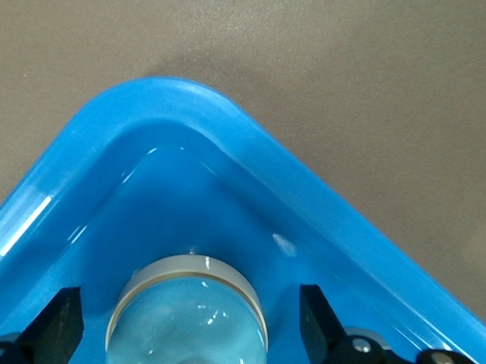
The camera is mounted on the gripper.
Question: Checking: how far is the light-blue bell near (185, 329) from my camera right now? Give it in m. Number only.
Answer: 0.124

